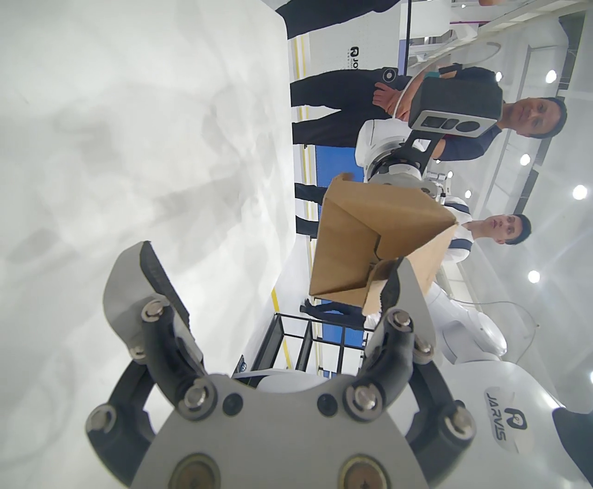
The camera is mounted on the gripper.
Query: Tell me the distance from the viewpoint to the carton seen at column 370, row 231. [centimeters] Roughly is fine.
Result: around 15 cm
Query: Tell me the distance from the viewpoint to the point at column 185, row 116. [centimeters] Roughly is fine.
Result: around 24 cm
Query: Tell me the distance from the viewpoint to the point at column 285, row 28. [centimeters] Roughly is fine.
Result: around 48 cm
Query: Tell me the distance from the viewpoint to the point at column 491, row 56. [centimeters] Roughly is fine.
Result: around 355 cm
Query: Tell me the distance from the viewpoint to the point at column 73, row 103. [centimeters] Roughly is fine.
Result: around 14 cm
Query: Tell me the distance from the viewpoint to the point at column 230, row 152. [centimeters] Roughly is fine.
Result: around 34 cm
